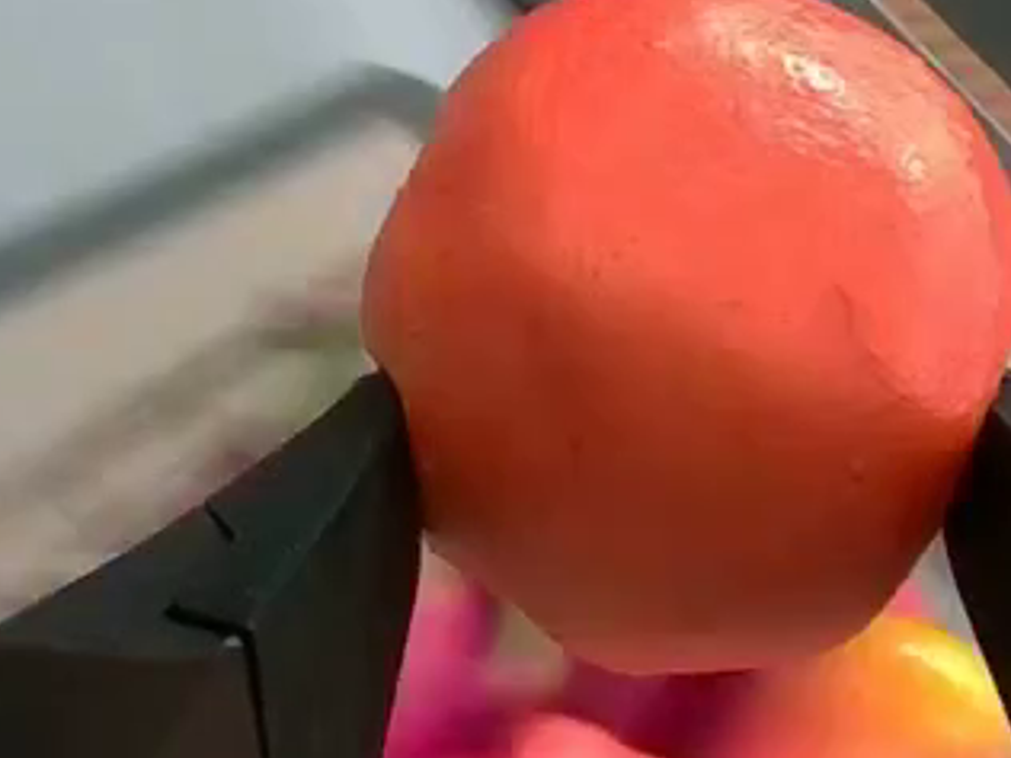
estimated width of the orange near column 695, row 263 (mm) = 54
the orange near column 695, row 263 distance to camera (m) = 0.082
